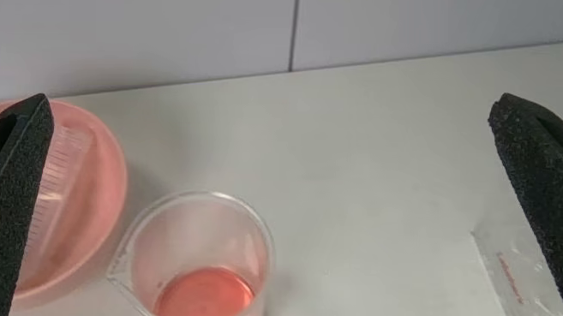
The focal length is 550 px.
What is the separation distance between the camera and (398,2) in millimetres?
461

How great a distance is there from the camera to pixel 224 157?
451mm

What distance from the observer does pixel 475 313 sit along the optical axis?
39.5cm

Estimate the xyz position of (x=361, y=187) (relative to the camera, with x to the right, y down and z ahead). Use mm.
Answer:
(61, 22, 445)

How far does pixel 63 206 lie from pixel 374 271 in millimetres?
229

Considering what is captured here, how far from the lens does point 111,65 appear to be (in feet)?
1.485

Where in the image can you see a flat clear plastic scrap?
[521,286]

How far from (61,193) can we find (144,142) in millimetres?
86

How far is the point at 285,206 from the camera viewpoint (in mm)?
431

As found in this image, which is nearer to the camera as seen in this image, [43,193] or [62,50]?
[43,193]

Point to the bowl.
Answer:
[104, 200]

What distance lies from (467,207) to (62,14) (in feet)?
1.119

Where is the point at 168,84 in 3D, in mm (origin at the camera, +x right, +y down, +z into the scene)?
(-102, -66, 486)

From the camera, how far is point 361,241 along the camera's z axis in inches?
16.54

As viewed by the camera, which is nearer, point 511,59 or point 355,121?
point 355,121

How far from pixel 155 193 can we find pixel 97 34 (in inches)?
5.25

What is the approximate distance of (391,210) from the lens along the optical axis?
17.13 inches

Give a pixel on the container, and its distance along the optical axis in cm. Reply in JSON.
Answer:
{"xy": [200, 283], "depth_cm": 38.9}

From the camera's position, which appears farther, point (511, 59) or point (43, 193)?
point (511, 59)

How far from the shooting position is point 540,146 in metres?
0.104

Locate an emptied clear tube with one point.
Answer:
(58, 181)
